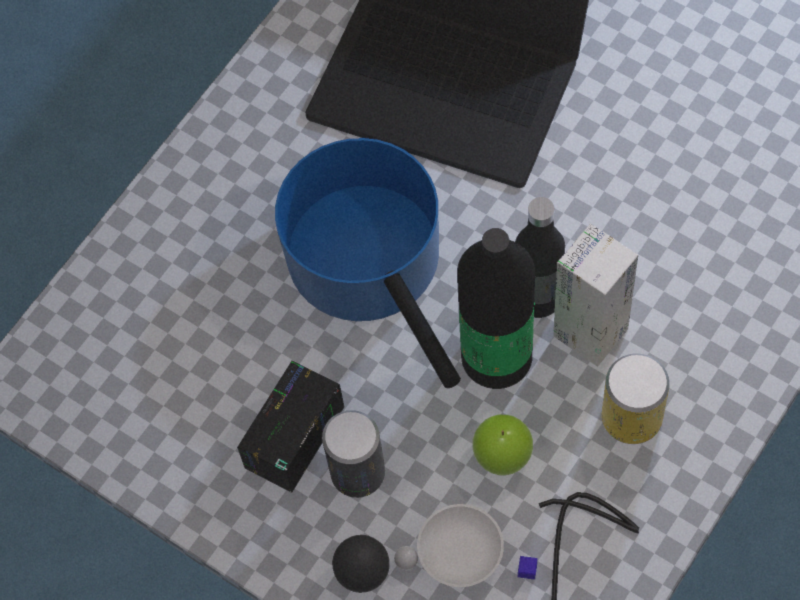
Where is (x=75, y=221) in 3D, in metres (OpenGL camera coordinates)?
(-0.536, 0.130, -3.150)

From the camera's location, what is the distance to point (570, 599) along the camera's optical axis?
2213 millimetres

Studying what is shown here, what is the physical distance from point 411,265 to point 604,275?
253mm

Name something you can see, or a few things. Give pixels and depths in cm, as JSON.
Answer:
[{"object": "bottle", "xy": [543, 253], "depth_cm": 222.9}, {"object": "box", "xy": [290, 426], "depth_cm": 224.6}]

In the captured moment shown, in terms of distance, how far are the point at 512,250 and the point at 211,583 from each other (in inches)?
39.21

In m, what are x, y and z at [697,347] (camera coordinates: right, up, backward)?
(0.365, -0.058, -2.342)

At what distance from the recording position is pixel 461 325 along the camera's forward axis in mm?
2232

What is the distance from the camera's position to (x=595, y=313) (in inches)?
87.13

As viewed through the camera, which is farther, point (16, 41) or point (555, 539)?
point (16, 41)

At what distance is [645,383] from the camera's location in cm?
220.6

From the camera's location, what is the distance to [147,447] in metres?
2.321

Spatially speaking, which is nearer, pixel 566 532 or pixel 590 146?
pixel 566 532

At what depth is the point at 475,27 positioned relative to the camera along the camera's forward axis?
254.4 cm

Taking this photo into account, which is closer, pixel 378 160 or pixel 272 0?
pixel 378 160

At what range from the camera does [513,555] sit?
2.239 meters

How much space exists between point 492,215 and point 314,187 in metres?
0.230

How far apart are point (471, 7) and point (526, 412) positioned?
0.566 meters

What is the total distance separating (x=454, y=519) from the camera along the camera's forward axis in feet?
7.385
